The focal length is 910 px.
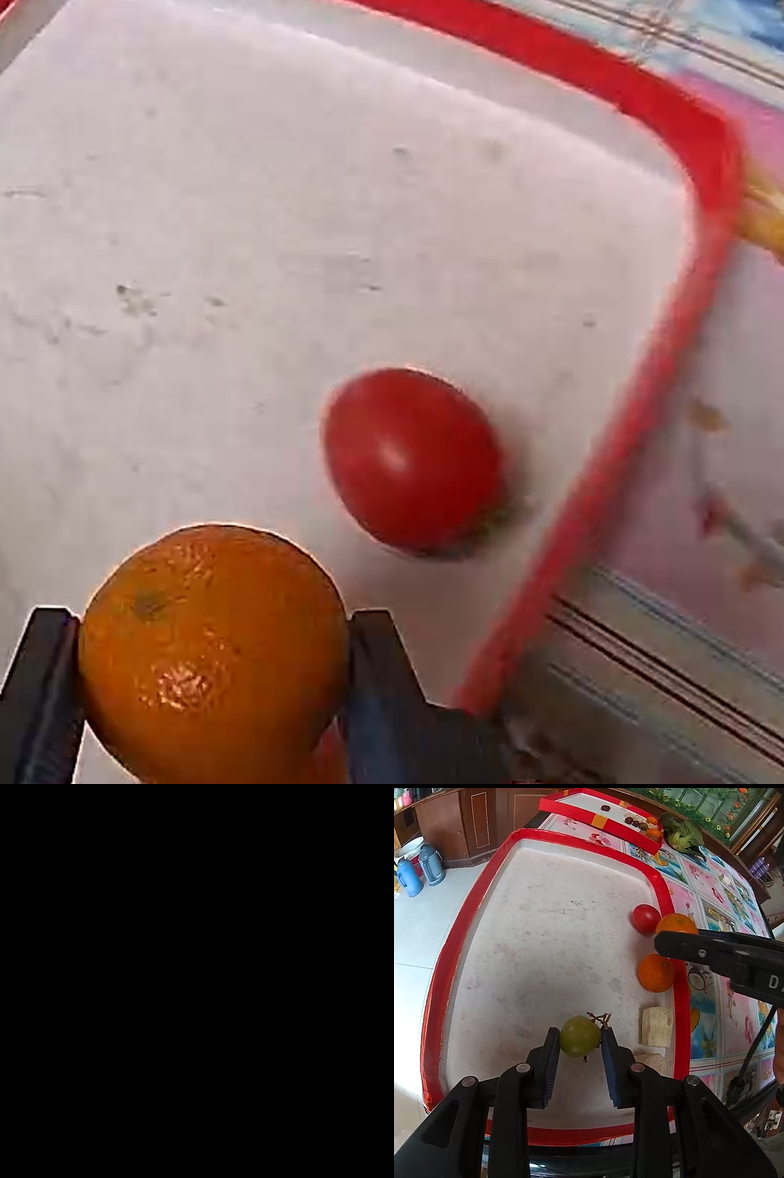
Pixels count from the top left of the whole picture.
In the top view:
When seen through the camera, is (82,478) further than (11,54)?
No

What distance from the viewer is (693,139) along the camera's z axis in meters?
0.187

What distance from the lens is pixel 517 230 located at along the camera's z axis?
202mm

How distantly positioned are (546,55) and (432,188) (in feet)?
0.135

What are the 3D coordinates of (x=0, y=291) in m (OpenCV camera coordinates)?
(-0.094, -0.025, 0.205)

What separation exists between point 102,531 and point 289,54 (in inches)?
5.18

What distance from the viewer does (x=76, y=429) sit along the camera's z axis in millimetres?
190

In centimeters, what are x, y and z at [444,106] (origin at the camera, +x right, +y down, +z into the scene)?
(1.5, -6.9, 21.6)

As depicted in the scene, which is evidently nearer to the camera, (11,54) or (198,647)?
(198,647)

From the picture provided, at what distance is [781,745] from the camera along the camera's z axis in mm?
155

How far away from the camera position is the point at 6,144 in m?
0.224

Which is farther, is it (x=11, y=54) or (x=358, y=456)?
(x=11, y=54)

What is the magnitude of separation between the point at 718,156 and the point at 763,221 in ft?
0.096

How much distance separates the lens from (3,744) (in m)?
0.082

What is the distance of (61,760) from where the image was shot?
9.3cm

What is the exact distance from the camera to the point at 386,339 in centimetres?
19.3

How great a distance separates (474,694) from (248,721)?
2.23 inches
